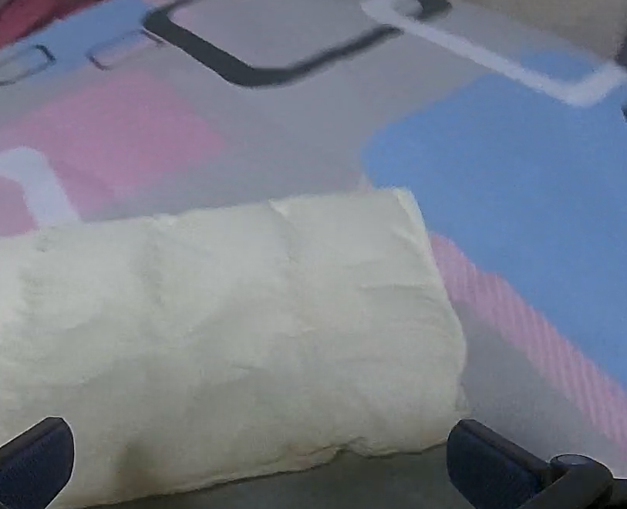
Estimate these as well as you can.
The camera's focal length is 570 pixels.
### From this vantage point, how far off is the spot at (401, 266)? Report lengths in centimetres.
24.6 centimetres

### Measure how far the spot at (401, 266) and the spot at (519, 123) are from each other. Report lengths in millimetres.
180 millimetres

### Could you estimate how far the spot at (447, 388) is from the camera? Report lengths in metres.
0.208 metres

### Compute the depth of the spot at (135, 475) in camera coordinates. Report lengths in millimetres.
186 millimetres

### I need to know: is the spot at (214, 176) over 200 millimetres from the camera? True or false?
True

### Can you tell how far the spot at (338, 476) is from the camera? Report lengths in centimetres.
19.2 centimetres

